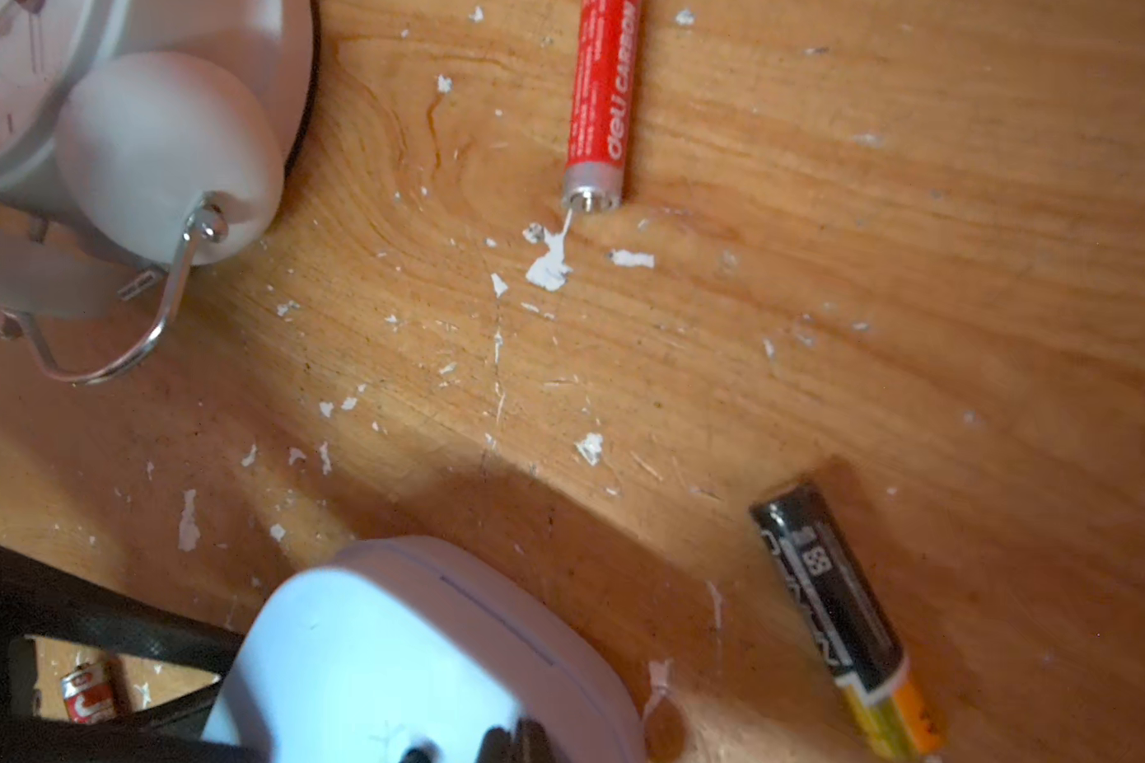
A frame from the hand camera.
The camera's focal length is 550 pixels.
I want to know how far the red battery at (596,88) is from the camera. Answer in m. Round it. Around 0.12 metres.
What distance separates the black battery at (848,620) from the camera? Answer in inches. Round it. Around 4 inches.
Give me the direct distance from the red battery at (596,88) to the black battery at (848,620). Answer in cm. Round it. Around 11 centimetres.
